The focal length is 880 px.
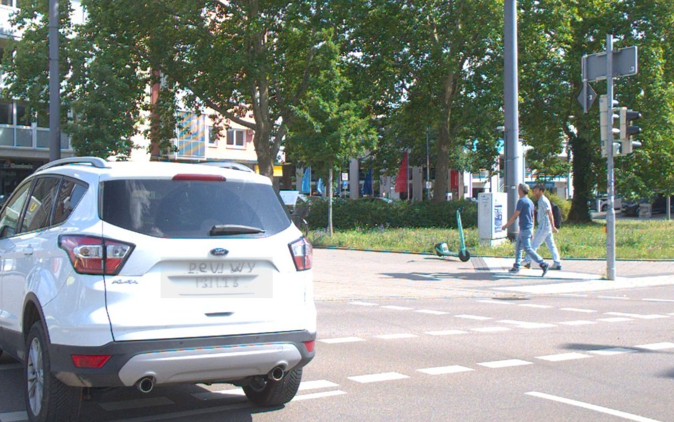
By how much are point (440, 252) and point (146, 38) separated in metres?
25.0

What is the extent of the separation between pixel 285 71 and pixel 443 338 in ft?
115

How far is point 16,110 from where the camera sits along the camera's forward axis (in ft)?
138

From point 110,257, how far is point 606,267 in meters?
14.2

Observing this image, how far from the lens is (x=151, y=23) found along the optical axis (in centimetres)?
3828

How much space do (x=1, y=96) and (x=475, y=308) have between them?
27659 millimetres

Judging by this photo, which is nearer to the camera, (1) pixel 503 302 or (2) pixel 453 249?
(1) pixel 503 302

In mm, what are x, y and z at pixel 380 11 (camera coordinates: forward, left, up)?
(35980, -1785, 7755)

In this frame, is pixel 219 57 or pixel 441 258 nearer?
pixel 441 258

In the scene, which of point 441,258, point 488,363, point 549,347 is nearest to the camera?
point 488,363

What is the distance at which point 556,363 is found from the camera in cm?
796

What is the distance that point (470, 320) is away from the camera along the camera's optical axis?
1097 cm

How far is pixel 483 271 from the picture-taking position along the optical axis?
17.7m

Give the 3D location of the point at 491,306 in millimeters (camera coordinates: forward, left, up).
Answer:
(12420, -2158, -1272)

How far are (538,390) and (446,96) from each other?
33884 mm

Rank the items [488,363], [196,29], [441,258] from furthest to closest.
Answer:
[196,29], [441,258], [488,363]

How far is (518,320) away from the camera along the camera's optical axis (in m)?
11.0

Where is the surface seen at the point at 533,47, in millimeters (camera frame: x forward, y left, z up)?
(37882, -8376, 6673)

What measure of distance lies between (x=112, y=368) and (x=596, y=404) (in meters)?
3.39

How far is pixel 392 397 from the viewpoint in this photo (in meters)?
6.61

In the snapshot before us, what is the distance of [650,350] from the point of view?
860 cm

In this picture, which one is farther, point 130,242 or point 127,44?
point 127,44

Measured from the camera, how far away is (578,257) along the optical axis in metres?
20.1
